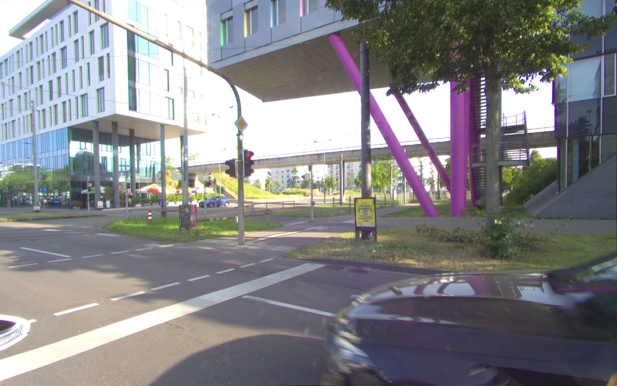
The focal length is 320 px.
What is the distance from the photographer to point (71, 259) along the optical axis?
7821 millimetres

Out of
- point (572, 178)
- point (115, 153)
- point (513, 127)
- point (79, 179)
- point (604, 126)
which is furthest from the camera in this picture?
point (79, 179)

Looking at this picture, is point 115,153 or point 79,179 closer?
point 115,153

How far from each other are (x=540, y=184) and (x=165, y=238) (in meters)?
30.8

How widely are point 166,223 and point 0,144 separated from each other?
63.7 meters

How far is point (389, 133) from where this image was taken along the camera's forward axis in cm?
1962

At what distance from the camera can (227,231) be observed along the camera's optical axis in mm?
13544

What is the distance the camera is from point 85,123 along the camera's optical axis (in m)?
41.1

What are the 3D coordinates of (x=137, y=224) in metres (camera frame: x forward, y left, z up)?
(16.29, 8.86, -1.26)

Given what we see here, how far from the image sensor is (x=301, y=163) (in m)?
48.5

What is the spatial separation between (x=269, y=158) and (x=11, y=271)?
151 ft

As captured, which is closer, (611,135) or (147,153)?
(611,135)

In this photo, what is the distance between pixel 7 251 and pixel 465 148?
21404 mm

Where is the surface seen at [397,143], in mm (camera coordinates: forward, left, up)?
(19449, -5480, 3273)

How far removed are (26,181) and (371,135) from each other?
62824 mm

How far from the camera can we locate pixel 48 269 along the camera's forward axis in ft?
22.3

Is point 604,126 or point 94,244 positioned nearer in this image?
point 94,244

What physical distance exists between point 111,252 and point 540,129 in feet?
128

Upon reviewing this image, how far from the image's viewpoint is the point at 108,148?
4674 centimetres

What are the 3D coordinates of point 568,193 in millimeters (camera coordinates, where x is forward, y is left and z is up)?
(15004, -12356, 237)

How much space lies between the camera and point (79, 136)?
1718 inches

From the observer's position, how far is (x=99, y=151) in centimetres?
3976

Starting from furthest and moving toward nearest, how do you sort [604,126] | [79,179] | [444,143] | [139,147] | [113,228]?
[139,147] → [79,179] → [444,143] → [604,126] → [113,228]
